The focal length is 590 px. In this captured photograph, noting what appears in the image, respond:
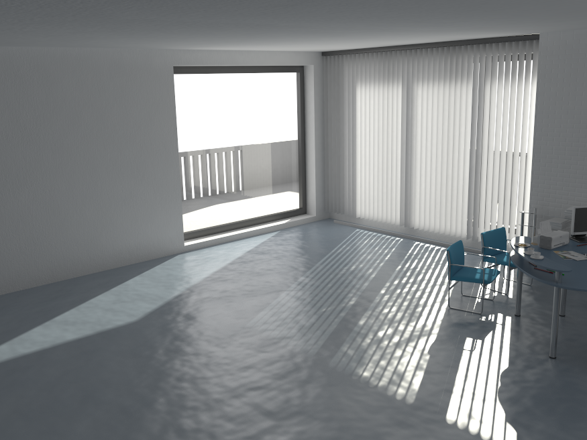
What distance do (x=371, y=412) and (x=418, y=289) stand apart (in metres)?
3.07

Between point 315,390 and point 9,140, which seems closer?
point 315,390

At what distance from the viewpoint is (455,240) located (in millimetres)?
9795

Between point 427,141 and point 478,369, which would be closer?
point 478,369

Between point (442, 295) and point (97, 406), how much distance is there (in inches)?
171

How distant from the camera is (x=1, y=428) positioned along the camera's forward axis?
4.73m

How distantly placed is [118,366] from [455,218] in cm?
600

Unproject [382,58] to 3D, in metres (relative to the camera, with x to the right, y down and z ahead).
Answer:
(1.52, -2.77, 10.16)

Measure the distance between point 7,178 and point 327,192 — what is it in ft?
19.5

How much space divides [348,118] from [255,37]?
12.8 ft

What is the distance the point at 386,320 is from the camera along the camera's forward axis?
674 cm

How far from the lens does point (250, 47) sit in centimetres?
903

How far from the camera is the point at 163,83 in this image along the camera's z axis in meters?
8.95

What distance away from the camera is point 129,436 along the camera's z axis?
4.60m

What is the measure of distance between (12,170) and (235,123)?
3.93 metres

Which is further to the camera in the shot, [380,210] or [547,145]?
[380,210]

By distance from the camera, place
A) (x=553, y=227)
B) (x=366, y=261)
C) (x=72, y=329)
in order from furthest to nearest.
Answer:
(x=366, y=261) → (x=553, y=227) → (x=72, y=329)

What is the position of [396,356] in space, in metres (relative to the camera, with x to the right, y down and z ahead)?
(1.00, 1.33, 5.87)

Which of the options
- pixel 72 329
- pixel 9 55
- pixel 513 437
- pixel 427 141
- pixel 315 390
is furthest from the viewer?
pixel 427 141

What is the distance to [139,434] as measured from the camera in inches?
182

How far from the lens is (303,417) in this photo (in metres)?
4.83

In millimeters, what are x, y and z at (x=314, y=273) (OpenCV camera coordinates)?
(293, 755, 8461)

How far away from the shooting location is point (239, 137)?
10479mm
